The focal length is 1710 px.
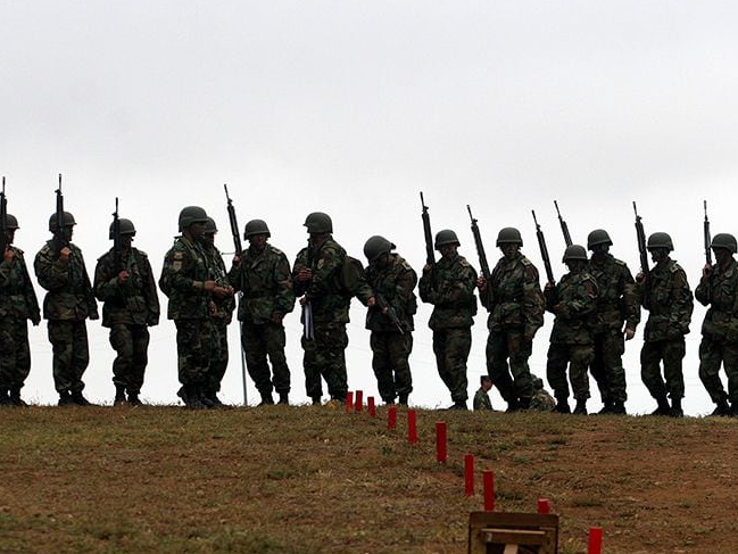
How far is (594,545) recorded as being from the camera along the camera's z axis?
567 inches

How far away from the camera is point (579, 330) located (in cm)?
2690

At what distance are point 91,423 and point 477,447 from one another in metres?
5.16

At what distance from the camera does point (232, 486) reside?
18362mm

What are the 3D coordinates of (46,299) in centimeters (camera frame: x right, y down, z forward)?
(-475, 33, 2518)

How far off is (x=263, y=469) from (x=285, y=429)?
2715 millimetres

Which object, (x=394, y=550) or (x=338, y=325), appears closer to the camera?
(x=394, y=550)

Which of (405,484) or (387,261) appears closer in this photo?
(405,484)

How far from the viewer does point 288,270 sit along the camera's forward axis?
25.7 meters

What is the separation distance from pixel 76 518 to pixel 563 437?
28.0 feet

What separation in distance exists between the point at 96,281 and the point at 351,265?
384 cm

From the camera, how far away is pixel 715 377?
90.2 feet

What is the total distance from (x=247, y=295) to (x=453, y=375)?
356 centimetres

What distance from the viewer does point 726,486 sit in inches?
797

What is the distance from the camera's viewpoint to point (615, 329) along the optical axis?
26937mm

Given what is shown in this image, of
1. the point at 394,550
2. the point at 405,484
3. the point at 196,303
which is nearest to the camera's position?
the point at 394,550

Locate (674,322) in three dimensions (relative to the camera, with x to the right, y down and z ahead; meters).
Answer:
(4.82, 0.72, 27.00)

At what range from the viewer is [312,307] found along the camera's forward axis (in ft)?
85.5

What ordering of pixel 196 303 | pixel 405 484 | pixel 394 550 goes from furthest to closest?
1. pixel 196 303
2. pixel 405 484
3. pixel 394 550

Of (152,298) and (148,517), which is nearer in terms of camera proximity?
(148,517)

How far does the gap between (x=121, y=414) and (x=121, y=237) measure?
3.15m

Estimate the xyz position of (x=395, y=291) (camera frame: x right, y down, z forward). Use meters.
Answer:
(0.41, 0.23, 26.60)

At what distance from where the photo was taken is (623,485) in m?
20.0
